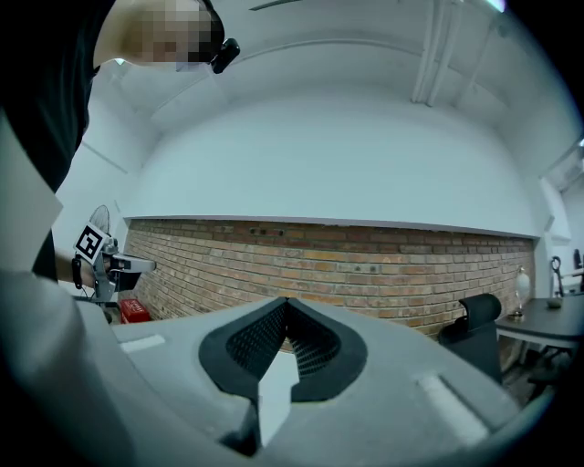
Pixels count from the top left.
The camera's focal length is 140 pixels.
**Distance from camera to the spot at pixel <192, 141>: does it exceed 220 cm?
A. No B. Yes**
A.

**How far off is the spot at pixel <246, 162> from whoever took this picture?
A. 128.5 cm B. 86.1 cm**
B.

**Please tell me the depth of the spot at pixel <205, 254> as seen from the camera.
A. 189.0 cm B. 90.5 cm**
B.

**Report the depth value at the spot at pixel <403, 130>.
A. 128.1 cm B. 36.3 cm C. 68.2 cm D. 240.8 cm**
C.

